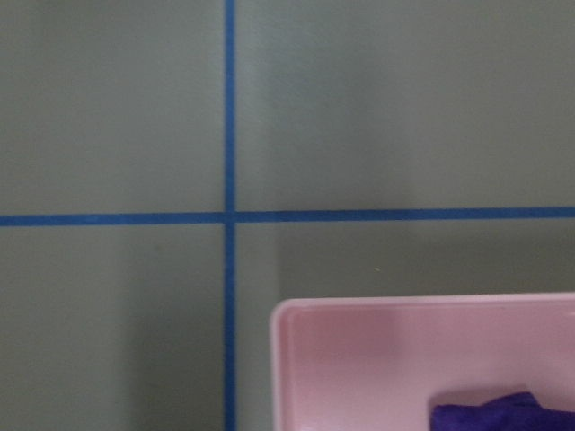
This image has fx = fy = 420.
sensor-to-point column 471, row 319 distance: 35.2 centimetres
range point column 77, row 60 to point column 55, row 170: 10.9 centimetres
point column 77, row 60 behind point column 274, row 316 (depth): 14.3 centimetres
sensor-to-point column 55, row 170 distance: 37.9 centimetres
